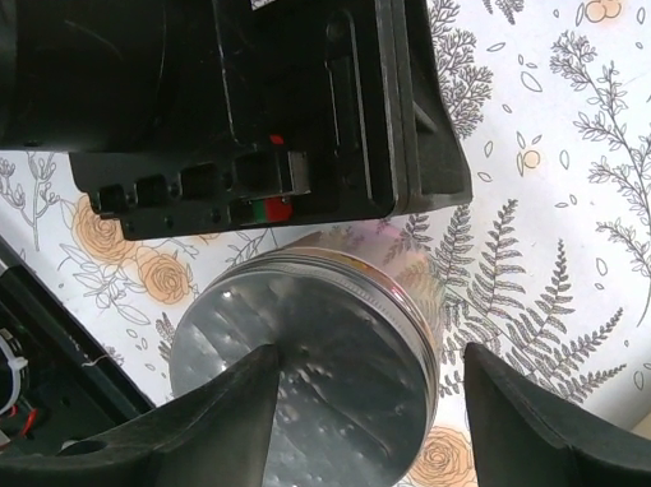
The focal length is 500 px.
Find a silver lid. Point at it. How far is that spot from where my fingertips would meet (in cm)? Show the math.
Where the fingertips would meet: pixel (371, 357), depth ≈ 14.9 cm
Silver lid: pixel (359, 366), depth ≈ 14.3 cm
Ahead = object depth − fingertip depth = 14.3 − 14.9 = -0.6 cm
Right of the fingertips ≈ -0.3 cm
Down from the fingertips ≈ 0.2 cm
Total distance = √(ahead² + right² + down²) = √((-0.6)² + (-0.3)² + 0.2²) = 0.7 cm
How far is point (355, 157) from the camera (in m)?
0.104
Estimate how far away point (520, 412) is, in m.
0.092
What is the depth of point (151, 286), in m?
0.269
